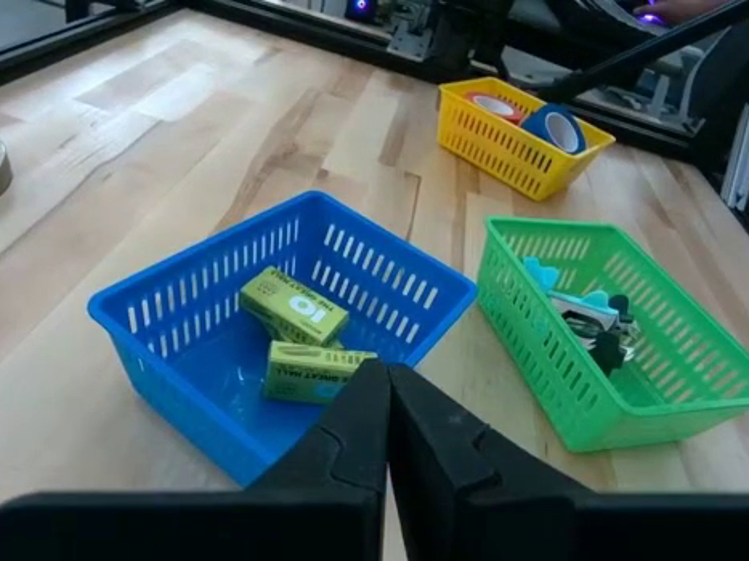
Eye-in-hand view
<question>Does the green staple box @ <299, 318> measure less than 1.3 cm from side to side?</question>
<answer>no</answer>
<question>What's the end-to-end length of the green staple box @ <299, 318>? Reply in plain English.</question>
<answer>Maybe 5.6 cm.</answer>
